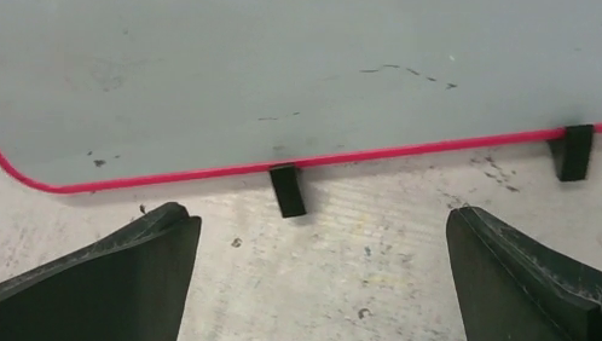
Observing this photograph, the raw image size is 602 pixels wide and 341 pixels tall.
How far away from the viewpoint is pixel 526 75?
0.224 metres

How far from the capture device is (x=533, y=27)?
0.680 ft

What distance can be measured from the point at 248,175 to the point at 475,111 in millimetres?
129

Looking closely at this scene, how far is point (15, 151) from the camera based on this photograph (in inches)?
10.87

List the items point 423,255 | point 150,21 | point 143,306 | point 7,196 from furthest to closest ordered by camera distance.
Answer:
point 7,196 → point 423,255 → point 150,21 → point 143,306

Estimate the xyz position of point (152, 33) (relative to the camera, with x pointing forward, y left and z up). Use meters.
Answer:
(0.219, 0.061, 0.057)

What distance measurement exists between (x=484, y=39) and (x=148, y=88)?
0.149 meters

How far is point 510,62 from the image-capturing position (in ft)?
0.722

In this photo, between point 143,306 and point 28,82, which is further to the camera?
point 28,82

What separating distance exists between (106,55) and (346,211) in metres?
0.140

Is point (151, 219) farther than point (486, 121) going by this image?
No

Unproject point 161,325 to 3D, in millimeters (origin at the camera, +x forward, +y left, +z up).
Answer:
(121, 31, -35)

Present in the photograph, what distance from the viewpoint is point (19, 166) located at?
28.3 centimetres

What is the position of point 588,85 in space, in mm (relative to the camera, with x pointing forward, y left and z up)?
(226, -129, 38)

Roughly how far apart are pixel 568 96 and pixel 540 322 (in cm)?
17.9

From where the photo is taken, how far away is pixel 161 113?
0.251 metres

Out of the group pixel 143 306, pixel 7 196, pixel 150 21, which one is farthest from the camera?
pixel 7 196

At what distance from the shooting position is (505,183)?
10.52 inches

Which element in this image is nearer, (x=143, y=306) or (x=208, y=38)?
(x=143, y=306)

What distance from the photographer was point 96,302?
8.7 centimetres

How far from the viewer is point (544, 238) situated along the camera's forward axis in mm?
257

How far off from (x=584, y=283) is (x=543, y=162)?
0.201 metres

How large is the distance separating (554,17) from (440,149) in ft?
0.266
